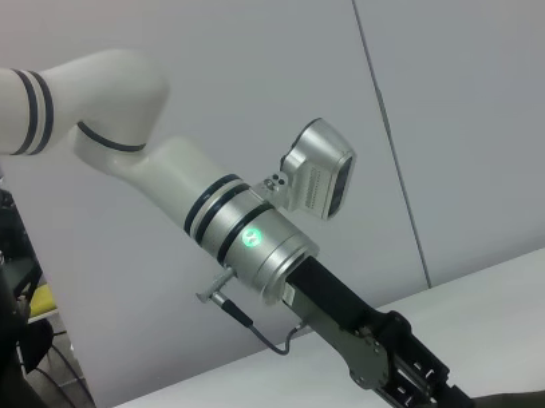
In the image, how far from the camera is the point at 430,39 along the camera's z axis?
34.72 inches

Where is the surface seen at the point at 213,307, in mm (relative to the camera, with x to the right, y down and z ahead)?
(-67, 117, 920)

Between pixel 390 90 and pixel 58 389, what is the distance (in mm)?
1875

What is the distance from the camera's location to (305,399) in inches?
29.39

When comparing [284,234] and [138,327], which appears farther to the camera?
[138,327]

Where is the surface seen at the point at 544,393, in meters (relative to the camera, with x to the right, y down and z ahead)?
(0.195, 0.137, 0.577)

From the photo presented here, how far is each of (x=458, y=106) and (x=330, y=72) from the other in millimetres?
152

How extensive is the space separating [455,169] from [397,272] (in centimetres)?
13.6

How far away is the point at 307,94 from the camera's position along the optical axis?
0.875 metres

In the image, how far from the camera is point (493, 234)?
94.4 centimetres

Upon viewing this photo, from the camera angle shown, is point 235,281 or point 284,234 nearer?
point 284,234

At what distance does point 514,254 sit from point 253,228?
0.487 meters

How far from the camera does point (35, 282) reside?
2.051 m

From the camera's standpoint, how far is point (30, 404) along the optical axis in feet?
6.756

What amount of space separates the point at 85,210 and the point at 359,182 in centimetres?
30.1

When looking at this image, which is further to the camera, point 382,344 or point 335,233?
point 335,233

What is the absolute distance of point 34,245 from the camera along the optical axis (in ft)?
2.880

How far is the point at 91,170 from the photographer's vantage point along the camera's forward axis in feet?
2.848

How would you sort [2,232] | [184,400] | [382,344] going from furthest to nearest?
1. [2,232]
2. [184,400]
3. [382,344]

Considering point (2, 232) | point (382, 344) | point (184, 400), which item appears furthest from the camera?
point (2, 232)

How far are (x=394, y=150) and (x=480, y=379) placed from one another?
313mm

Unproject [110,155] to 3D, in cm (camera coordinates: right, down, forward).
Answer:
(-11.7, -3.5, 59.1)

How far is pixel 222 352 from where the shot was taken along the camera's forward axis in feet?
3.053
